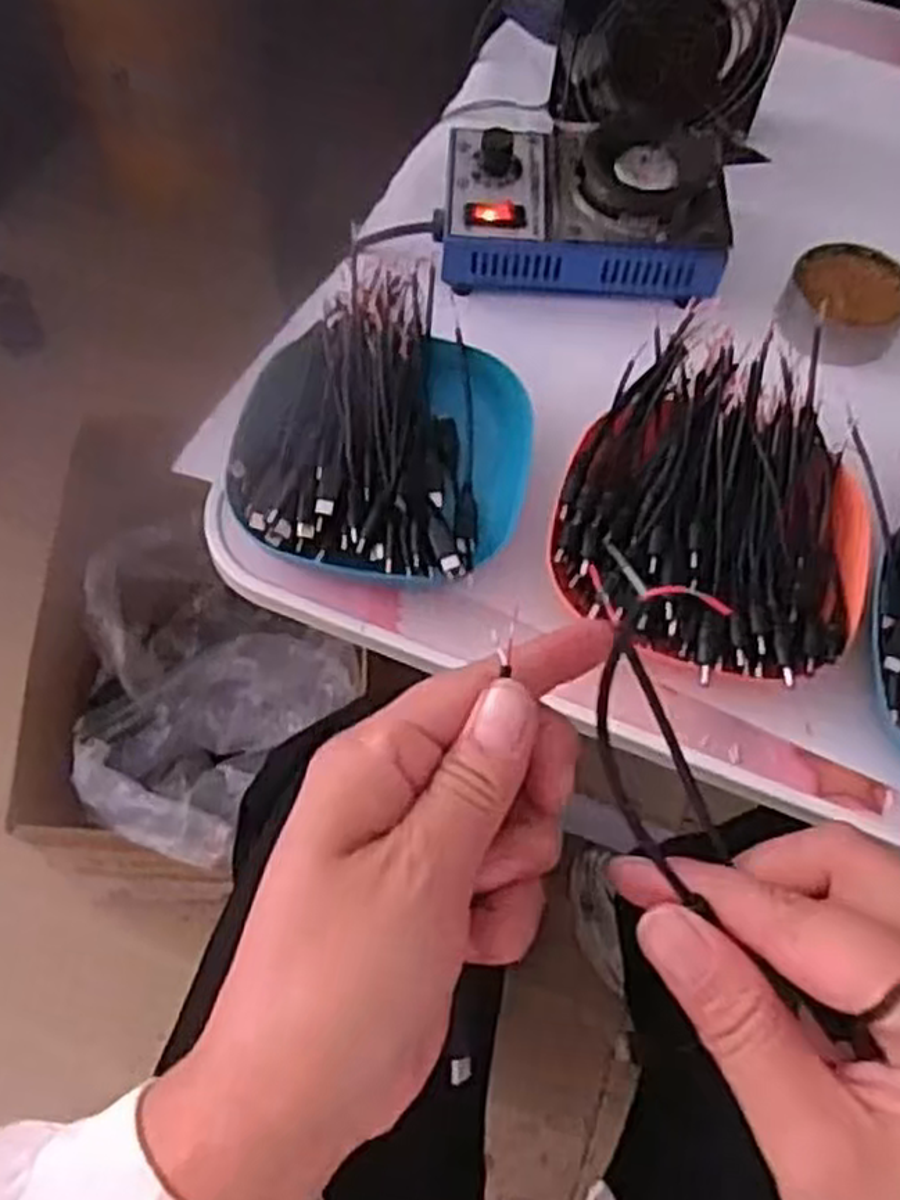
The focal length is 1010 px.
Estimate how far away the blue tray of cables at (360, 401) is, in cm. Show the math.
Edge pixels: (399, 259), (399, 585)
Real span ≈ 15.9 cm
Span in pixels = 585 − 259 = 326 px
Distance from the camera = focal length × real span ÷ span in pixels = 1010 × 15.9 ÷ 326 = 49.3 cm
